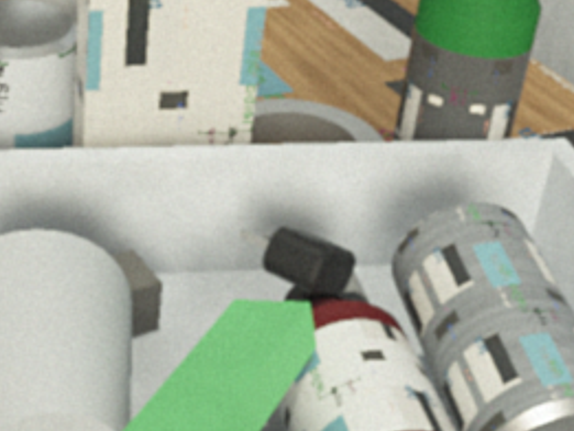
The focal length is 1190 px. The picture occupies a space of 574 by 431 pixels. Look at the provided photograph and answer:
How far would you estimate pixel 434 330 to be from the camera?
52.4cm

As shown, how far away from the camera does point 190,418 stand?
17.36 inches

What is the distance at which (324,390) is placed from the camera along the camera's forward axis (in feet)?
1.64

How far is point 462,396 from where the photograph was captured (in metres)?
0.50

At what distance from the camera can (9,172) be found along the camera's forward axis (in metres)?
0.59

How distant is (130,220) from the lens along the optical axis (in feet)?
2.05

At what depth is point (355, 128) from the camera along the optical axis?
0.77 metres
